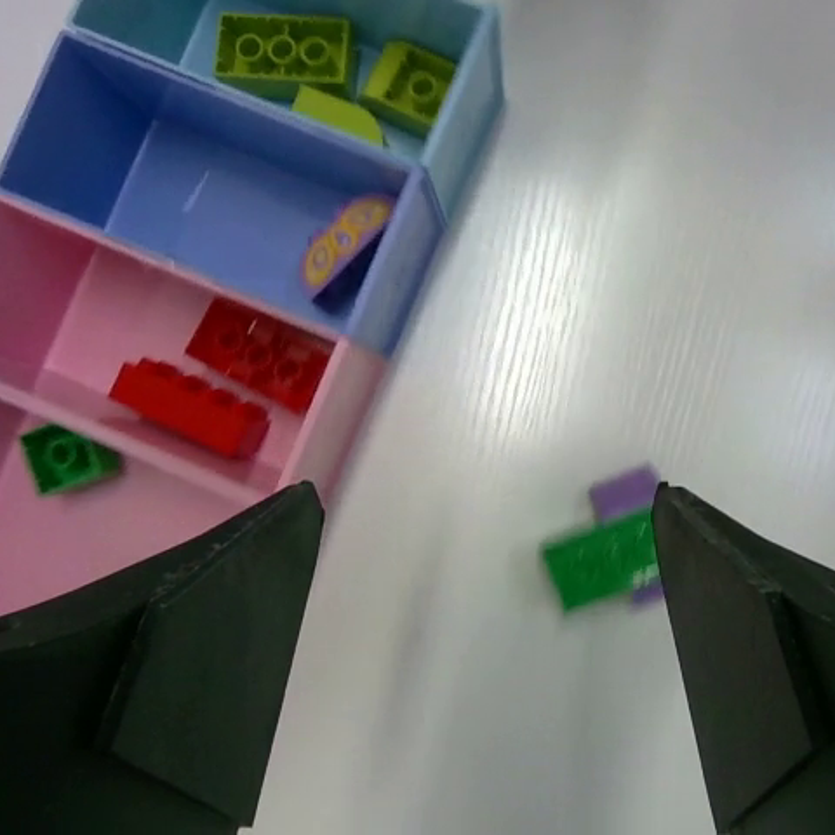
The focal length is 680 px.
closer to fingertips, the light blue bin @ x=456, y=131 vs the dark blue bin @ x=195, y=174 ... the light blue bin
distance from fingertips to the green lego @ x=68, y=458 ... 27.8 cm
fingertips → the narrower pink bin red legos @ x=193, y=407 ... 21.5 cm
